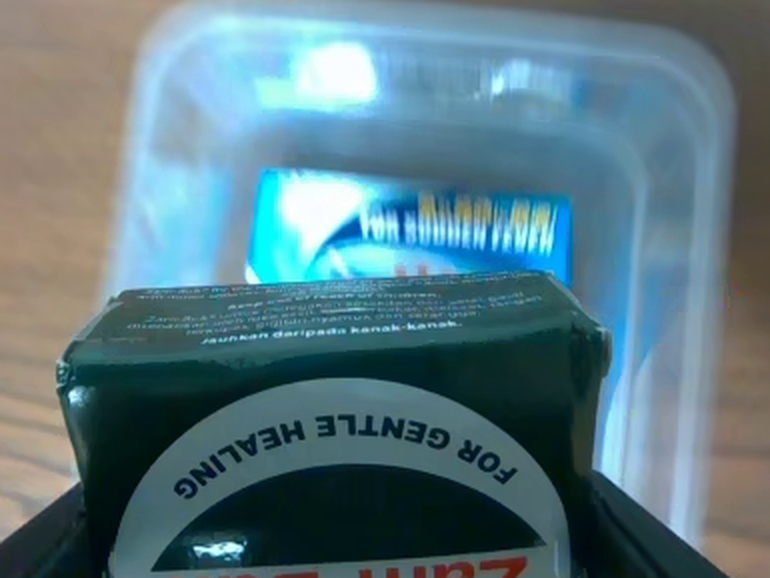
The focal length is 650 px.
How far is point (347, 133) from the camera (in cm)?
24.8
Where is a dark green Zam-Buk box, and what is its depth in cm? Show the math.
Location: (333, 429)
Endpoints: (78, 469), (592, 457)
Apparent span = sqrt((592 - 78)^2 + (469 - 457)^2) = 514 px
Actual span ≈ 5.8 cm
Distance from the camera = focal length * actual span / apparent span = 650 * 5.8 / 514 = 7.3 cm
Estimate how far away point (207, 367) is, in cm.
6.9
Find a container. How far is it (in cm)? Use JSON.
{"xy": [485, 99], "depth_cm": 24.5}
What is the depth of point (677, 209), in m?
0.236
